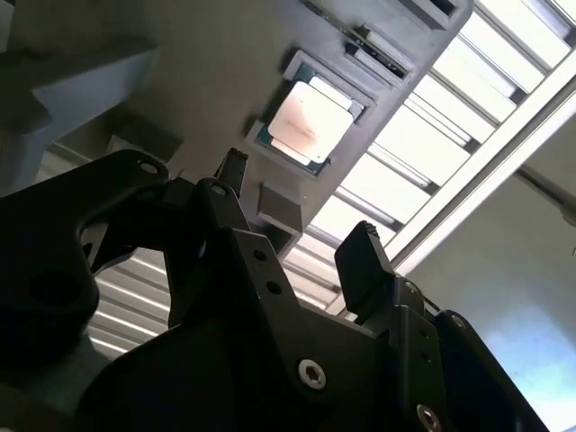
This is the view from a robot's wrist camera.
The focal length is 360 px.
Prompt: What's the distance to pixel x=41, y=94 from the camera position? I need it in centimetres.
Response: 10.5 centimetres

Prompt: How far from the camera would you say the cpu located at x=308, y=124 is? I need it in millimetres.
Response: 217 millimetres

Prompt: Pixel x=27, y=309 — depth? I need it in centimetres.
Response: 5.3 centimetres

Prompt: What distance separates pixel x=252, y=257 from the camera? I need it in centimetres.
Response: 8.3 centimetres

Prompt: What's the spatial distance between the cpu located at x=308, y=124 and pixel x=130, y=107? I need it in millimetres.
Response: 113 millimetres

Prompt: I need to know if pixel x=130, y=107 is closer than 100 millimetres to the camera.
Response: No

